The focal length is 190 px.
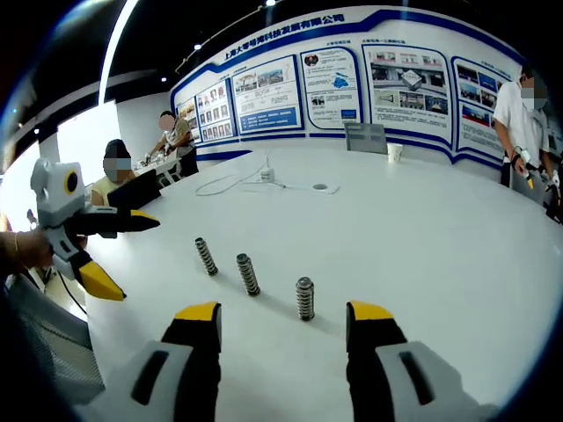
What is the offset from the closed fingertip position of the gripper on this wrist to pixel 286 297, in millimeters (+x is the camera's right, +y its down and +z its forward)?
(-2, 30, 73)

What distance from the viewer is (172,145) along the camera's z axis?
2014mm

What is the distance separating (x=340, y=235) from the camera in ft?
0.956

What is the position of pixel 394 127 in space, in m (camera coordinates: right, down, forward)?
(1.181, -0.966, 1.565)

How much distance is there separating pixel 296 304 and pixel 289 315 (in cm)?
1.6

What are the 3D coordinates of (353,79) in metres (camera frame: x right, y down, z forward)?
(0.751, -1.518, 1.511)

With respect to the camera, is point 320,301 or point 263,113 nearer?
point 320,301

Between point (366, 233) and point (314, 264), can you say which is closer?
point (314, 264)

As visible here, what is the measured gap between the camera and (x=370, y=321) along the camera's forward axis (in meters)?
0.074

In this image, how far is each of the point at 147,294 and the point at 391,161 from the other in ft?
2.935

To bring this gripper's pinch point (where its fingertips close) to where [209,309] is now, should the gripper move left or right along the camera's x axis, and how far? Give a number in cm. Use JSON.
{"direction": "left", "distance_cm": 4.6}

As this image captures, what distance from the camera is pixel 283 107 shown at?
7.077 feet

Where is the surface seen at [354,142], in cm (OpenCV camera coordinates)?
(68.1, -72.6, 160.1)

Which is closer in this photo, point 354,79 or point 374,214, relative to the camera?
point 374,214

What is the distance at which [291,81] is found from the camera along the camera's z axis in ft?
6.198

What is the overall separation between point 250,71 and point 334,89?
4.363 feet

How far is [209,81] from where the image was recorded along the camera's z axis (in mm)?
2497

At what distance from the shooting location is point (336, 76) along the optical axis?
1583 mm

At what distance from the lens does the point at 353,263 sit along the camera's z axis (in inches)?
9.17

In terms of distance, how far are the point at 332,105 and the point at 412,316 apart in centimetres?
223.1

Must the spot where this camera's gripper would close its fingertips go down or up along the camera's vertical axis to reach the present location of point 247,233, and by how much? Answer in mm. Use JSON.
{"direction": "up", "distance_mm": 33}

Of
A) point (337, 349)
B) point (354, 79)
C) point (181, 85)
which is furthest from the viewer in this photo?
point (181, 85)

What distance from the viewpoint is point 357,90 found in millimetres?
1566

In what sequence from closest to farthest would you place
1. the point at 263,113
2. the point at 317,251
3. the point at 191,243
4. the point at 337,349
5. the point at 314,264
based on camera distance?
the point at 337,349 → the point at 314,264 → the point at 317,251 → the point at 191,243 → the point at 263,113

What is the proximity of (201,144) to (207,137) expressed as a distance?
1.019 feet

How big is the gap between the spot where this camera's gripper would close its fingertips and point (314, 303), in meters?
0.076

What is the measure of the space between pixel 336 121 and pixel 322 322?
2.214m
